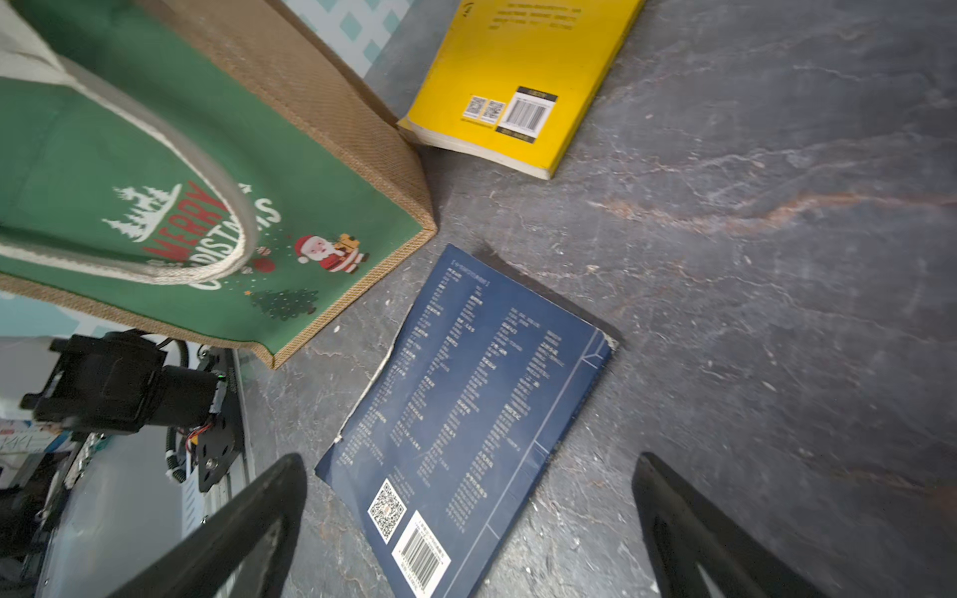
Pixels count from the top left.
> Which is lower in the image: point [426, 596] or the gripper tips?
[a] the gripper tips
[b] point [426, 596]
b
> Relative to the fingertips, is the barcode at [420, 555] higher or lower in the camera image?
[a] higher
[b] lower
b
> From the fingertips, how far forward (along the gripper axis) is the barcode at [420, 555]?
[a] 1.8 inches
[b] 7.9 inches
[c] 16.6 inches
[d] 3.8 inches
a
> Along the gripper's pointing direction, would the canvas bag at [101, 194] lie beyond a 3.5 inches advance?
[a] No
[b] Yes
b
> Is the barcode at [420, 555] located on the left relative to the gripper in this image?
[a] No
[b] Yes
b
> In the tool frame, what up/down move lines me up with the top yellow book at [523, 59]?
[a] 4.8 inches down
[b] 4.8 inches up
b
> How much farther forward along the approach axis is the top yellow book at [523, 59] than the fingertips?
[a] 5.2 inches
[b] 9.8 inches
b
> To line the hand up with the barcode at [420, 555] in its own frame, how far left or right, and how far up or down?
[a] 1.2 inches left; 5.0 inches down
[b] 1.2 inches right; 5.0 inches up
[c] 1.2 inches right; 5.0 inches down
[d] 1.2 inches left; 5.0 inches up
a
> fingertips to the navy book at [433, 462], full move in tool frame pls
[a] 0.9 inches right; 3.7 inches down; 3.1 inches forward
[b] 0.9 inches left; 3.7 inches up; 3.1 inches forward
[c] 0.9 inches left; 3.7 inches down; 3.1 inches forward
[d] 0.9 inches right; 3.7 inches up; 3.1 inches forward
c
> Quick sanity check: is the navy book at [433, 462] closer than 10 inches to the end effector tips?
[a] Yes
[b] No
a
